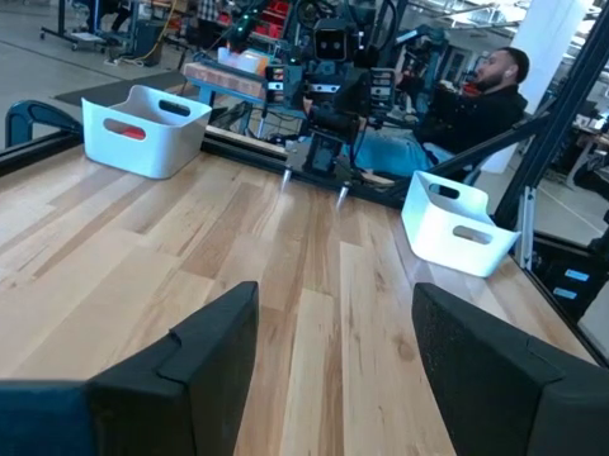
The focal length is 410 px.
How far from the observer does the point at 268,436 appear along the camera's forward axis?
0.276m

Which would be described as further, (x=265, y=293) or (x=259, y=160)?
(x=259, y=160)

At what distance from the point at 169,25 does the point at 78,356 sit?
18.634 feet

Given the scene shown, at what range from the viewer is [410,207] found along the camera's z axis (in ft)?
2.244

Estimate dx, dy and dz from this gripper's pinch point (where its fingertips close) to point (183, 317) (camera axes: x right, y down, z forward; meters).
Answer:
(-0.115, 0.057, 0.245)

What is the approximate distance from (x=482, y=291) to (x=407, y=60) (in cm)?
36.1

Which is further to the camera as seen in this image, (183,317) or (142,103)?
(142,103)

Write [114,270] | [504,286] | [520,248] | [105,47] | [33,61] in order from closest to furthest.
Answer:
1. [114,270]
2. [504,286]
3. [520,248]
4. [33,61]
5. [105,47]

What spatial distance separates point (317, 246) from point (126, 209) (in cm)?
24.1

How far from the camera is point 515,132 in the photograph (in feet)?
2.316

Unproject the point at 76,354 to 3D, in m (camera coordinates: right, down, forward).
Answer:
(-0.162, 0.090, 0.289)

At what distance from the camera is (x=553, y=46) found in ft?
10.390

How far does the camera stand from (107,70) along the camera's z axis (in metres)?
4.699

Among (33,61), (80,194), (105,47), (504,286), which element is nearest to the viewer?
(80,194)

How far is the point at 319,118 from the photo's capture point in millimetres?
712

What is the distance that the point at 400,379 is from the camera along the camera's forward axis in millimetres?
362

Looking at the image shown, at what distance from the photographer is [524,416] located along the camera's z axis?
6.4cm

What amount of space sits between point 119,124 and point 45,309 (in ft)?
1.060

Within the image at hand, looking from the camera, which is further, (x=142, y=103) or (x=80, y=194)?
(x=142, y=103)

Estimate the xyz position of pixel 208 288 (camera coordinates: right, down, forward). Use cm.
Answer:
(-9.3, 5.9, 39.9)

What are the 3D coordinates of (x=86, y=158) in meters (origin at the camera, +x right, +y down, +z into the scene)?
(-0.305, -0.097, 0.576)

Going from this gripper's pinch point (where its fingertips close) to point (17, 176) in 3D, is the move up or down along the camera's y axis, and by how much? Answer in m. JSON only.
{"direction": "up", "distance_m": 0.080}

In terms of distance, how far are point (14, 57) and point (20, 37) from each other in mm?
903

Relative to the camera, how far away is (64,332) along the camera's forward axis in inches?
11.92

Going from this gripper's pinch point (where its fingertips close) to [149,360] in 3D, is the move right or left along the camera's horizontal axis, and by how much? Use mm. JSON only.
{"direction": "left", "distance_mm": 35}

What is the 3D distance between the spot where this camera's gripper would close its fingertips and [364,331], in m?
0.315

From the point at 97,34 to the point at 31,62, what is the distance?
1138 millimetres
